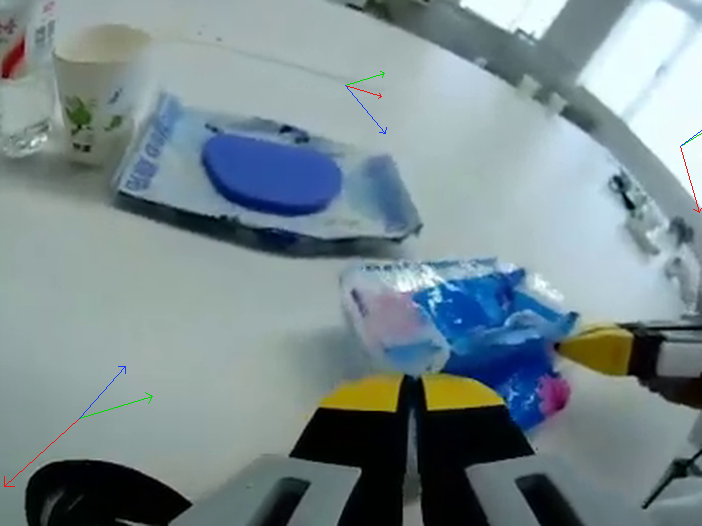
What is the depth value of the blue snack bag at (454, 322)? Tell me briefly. The camera is 16.5 cm from the blue snack bag at (454, 322).
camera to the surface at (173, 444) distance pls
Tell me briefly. 12.5 cm or so.
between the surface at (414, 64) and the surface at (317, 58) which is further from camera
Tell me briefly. The surface at (414, 64) lies farther out.
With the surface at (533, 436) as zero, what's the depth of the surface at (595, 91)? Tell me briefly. 170.2 cm, approximately.
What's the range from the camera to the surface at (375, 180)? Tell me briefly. About 28.1 cm from the camera.
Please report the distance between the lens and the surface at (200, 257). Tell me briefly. Roughly 19.0 cm from the viewpoint.
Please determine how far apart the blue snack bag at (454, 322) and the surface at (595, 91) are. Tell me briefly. Just about 278.5 cm.
